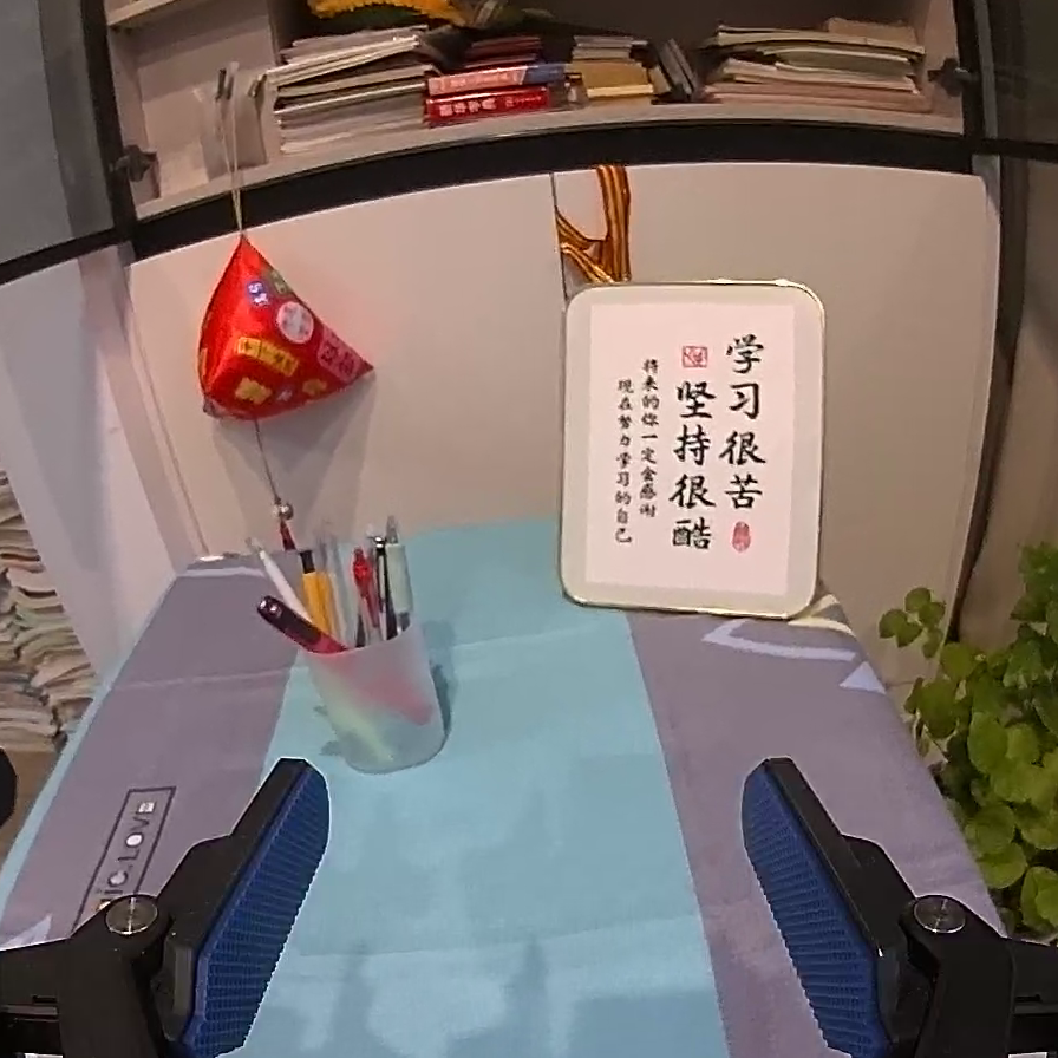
If a curtain were drawn across the photo starting from the left edge, would the red ornament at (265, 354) be hidden before the centre is?
Answer: yes
Would the red ornament lead if the cup and the red ornament got reeled in toward the camera together?
Answer: no
Would tapping the red ornament from the left move it closer to the middle of the image?
Answer: yes
